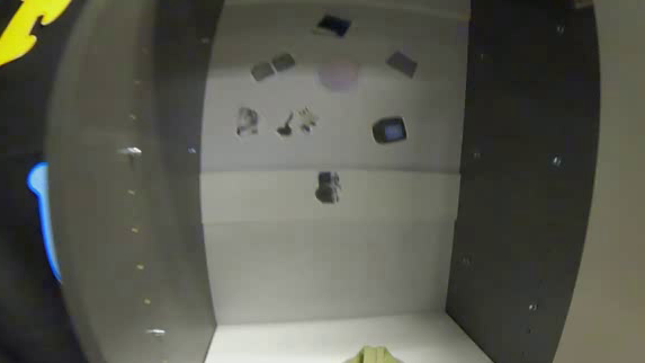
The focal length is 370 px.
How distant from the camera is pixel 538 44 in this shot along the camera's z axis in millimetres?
311

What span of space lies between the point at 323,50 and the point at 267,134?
15.7 cm

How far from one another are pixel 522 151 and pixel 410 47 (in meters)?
0.262

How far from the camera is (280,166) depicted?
19.27 inches

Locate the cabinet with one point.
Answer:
(133, 204)

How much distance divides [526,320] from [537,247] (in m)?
0.089

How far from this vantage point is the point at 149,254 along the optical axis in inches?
11.37

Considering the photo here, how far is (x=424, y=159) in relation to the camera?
50.6 centimetres

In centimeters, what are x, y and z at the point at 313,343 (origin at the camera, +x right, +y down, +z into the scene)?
(-1.9, 23.7, 42.9)

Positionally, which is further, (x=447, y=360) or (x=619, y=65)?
(x=447, y=360)

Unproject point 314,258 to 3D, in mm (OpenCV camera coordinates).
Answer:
(-12, 122, 496)

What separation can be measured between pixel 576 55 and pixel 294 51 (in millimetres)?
356

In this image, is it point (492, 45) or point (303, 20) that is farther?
point (303, 20)

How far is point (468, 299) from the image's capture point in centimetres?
43.0

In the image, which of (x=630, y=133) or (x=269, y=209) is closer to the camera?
(x=630, y=133)

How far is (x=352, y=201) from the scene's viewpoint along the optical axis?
49.7 centimetres

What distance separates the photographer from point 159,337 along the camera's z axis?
27.2 cm

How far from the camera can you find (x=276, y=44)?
482 millimetres
